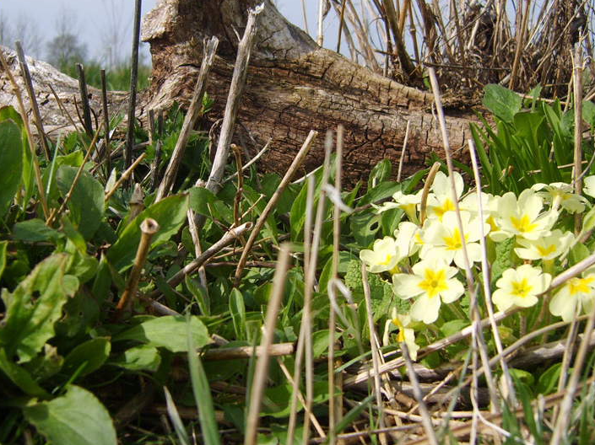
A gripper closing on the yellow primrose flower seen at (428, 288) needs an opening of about 31 mm.
